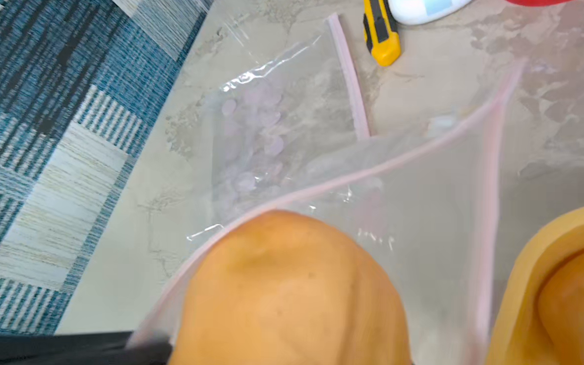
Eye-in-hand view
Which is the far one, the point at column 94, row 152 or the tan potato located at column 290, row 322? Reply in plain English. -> Of the pair the point at column 94, row 152 and the tan potato located at column 290, row 322, the one farther out is the point at column 94, row 152.
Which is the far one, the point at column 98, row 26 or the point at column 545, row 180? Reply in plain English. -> Of the pair the point at column 98, row 26 and the point at column 545, row 180, the one farther out is the point at column 98, row 26.
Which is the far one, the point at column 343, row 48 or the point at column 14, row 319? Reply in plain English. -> Of the pair the point at column 343, row 48 and the point at column 14, row 319, the one farther out is the point at column 14, row 319.
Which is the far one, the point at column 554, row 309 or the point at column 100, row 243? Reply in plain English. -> Of the pair the point at column 554, row 309 and the point at column 100, row 243, the one farther out is the point at column 100, row 243.
